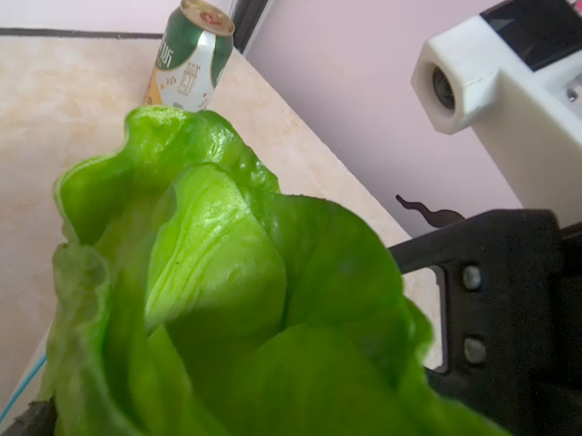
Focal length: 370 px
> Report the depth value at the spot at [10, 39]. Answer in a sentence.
The range from the camera to the spot at [10, 39] is 33.3 cm.
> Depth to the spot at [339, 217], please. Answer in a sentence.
The spot at [339, 217] lies at roughly 10.7 cm from the camera.
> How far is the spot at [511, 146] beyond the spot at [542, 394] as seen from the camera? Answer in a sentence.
Along the viewing axis, the spot at [511, 146] lies beyond the spot at [542, 394] by 4.5 cm.
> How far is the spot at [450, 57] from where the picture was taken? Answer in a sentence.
The estimated depth of the spot at [450, 57] from the camera is 15.4 cm.
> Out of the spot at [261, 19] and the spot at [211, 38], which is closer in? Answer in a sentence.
Comparing the spot at [261, 19] with the spot at [211, 38], the nearer to the camera is the spot at [211, 38].
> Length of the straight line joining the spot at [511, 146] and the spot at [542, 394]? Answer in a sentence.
The spot at [511, 146] and the spot at [542, 394] sit about 8.6 cm from each other.
